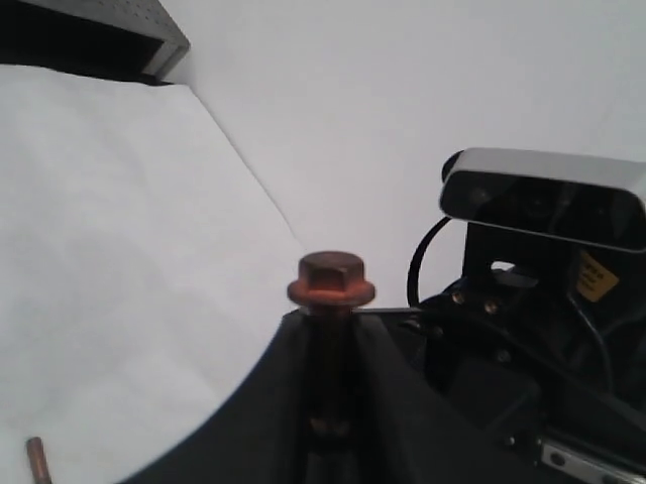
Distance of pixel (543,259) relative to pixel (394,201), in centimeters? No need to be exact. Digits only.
58
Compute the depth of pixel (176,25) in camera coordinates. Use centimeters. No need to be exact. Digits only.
85
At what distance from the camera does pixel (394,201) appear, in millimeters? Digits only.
769
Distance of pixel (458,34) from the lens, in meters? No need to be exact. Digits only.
0.69
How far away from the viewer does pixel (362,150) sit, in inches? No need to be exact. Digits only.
30
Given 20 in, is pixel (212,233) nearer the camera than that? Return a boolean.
False
